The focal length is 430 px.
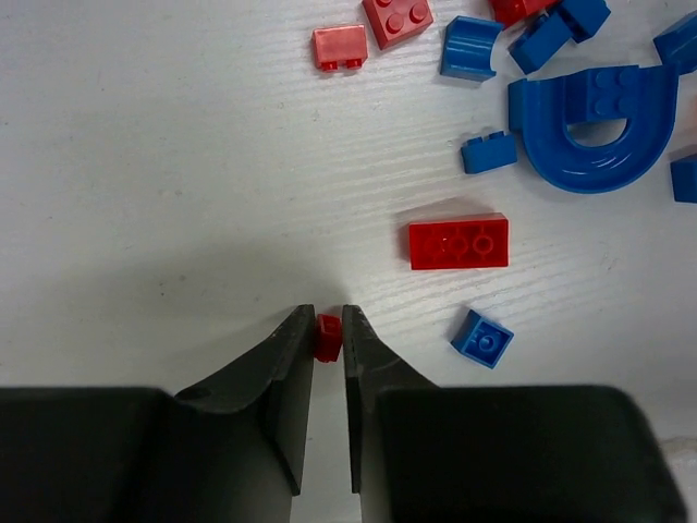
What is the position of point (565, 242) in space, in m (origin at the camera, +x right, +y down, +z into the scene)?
(0.082, -0.010, 0.161)

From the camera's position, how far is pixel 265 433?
0.064 meters

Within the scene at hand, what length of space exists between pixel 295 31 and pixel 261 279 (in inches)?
3.18

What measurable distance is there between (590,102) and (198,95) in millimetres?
123

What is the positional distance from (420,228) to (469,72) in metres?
0.052

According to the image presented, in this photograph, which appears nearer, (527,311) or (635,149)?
(635,149)

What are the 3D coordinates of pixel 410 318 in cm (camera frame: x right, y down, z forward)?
(2.2, 1.9, 15.9)

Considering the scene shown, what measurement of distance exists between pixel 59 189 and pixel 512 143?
0.485ft

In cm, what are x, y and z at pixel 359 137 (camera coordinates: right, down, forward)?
(0.3, -4.3, 14.2)

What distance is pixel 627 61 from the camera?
5.89 inches

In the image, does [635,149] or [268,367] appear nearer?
[268,367]

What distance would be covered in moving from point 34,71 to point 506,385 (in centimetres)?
19.5

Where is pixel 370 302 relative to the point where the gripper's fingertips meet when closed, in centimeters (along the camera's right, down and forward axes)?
(1.3, -0.4, 0.6)

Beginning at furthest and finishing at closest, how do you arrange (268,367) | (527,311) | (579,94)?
(527,311) > (579,94) > (268,367)

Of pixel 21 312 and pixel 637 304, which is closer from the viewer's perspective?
pixel 21 312

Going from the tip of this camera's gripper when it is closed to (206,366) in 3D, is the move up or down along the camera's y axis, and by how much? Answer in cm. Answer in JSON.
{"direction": "down", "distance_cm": 1.9}

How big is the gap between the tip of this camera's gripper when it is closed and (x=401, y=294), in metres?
0.026

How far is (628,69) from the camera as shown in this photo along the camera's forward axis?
0.130m

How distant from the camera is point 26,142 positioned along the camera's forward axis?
0.421 ft

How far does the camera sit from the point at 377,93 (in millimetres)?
140

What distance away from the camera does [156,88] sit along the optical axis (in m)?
0.130

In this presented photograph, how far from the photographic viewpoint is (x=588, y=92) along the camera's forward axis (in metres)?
0.132

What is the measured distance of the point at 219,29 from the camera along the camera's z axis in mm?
129

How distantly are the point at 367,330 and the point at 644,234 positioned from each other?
0.411 feet

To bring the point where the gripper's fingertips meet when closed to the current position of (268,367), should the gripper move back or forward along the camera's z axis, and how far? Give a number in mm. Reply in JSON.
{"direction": "back", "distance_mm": 61}

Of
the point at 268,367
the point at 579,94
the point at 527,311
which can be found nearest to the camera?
the point at 268,367

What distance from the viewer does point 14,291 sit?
0.137 meters
